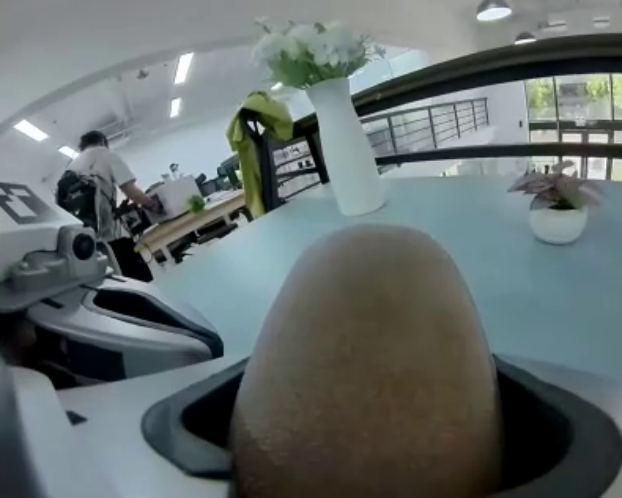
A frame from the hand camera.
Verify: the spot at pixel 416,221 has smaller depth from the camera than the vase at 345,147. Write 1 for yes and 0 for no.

1

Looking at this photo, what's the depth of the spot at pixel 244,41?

Roughly 2.04 m

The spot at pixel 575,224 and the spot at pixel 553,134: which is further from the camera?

The spot at pixel 553,134

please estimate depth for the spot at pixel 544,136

Roughly 3.80 m

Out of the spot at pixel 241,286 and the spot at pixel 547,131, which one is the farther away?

The spot at pixel 547,131

